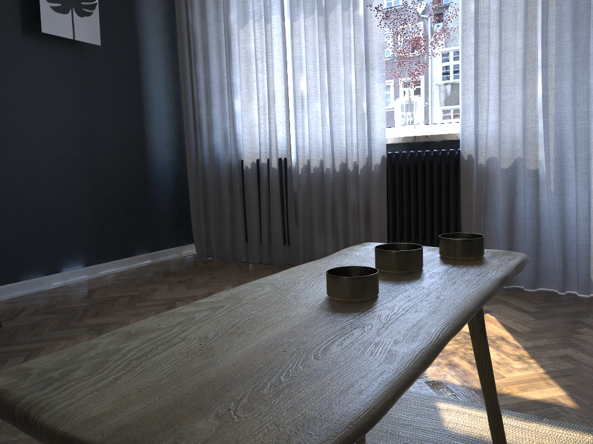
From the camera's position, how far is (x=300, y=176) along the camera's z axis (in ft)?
10.9

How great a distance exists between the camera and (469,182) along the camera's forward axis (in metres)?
2.81

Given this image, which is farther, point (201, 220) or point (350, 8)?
point (201, 220)

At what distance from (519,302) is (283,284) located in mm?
2088

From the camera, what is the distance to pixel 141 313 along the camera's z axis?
255cm

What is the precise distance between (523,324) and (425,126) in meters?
1.54

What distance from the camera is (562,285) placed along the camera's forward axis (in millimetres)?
2560

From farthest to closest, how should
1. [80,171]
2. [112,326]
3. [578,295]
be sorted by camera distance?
[80,171], [578,295], [112,326]

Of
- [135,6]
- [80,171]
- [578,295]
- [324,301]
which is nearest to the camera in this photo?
[324,301]

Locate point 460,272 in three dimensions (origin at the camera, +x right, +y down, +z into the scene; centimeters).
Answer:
(23, 6, 72)

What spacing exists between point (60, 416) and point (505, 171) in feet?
8.71

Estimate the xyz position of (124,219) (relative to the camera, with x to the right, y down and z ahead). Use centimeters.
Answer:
(-123, -7, 367)

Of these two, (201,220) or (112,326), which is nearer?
(112,326)

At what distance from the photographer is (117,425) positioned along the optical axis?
33 centimetres

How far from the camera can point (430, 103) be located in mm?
3248

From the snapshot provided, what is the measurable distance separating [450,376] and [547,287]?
1.28 m

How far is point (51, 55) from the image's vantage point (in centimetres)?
316

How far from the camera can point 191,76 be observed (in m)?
3.77

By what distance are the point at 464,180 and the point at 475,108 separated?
38cm

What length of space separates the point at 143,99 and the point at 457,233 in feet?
11.0

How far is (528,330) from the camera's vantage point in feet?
6.76

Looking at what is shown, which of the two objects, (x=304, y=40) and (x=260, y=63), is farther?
(x=260, y=63)

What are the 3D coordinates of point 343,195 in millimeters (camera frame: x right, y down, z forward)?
(292, -220, 3215)
